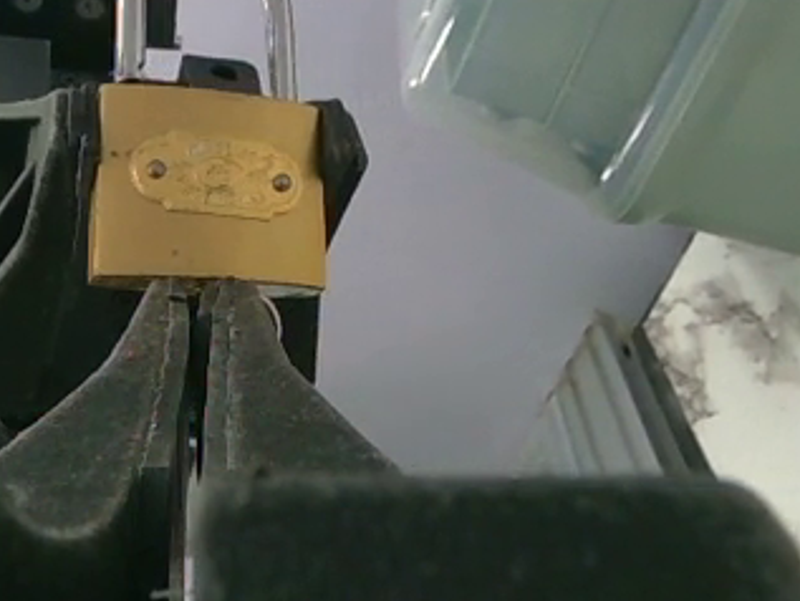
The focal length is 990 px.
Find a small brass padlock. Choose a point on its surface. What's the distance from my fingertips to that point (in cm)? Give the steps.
Where the fingertips would meet: at (218, 301), depth: about 14.9 cm
Small brass padlock: at (208, 188), depth: about 15.0 cm
Forward = object depth - fingertip depth = 15.0 - 14.9 = 0.1 cm
Right of the fingertips: about -0.2 cm
Down from the fingertips: about -1.7 cm
Total distance = sqrt(forward^2 + right^2 + down^2) = sqrt(0.1^2 + (-0.2)^2 + (-1.7)^2) = 1.7 cm
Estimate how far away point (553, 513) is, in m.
0.033
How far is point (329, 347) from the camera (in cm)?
72.2
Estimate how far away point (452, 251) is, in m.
0.680
